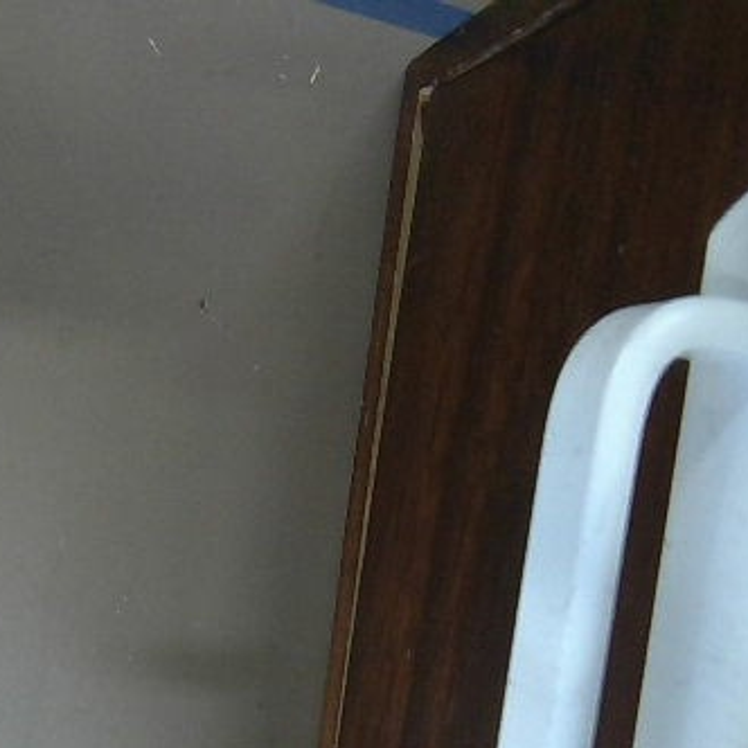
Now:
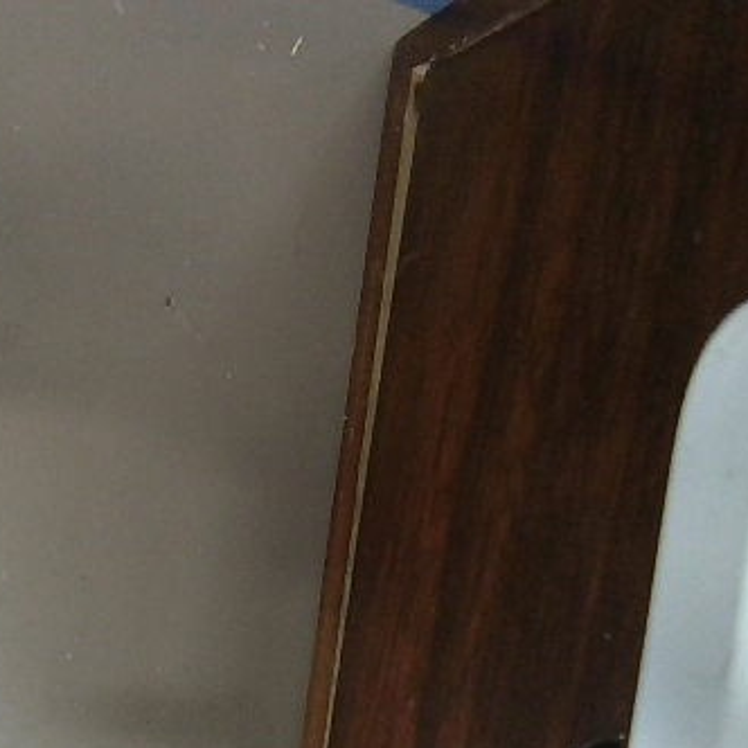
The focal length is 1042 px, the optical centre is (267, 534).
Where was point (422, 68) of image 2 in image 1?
[427, 89]
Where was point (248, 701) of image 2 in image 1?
[276, 653]
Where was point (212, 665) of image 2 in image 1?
[244, 621]
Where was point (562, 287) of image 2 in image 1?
[529, 289]
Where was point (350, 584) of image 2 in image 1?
[364, 550]
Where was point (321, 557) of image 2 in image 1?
[341, 527]
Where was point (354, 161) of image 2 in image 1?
[369, 173]
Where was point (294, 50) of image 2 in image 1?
[312, 77]
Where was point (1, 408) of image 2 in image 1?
[58, 399]
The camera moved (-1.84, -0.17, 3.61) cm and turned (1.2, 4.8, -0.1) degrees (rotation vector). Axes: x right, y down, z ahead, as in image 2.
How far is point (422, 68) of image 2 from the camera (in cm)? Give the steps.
Same point in image 1: (427, 89)
Lens distortion: small
Without the rotation = (427, 89) rotated by (-1.2, -4.8, 0.1) degrees = (338, 119)
Shift in x = 338 − 422 = -84 px
Pixels from centre = 338 − 267 = 71 px
Depth = (focal length × move right − pixels from centre × move ahead) / shift = (1042 × (-1.84) − 71 × 3.61) / (-84) = (-1917.28 − 256.31) / (-84) = -2173.59 / (-84) = 25.9 cm
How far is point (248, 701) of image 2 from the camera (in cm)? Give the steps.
Same point in image 1: (276, 653)
Lens distortion: small
Without the rotation = (276, 653) rotated by (-1.2, -4.8, 0.1) degrees = (188, 675)
Shift in x = 188 − 248 = -60 px
Pixels from centre = 188 − 267 = -79 px
Depth = (focal length × move right − pixels from centre × move ahead) / shift = (1042 × (-1.84) − (-79) × 3.61) / (-60) = (-1917.28 − (-285.19)) / (-60) = -1632.09 / (-60) = 27.2 cm
